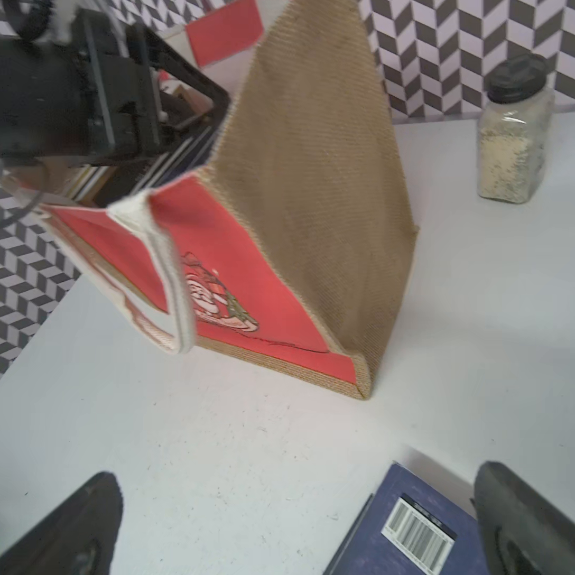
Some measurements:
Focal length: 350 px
left/right shift for the spice jar seen at (516, 137) - Right: 210mm.
Wrist image vertical direction from the tool axis for the spice jar seen at (516, 137) - Up.
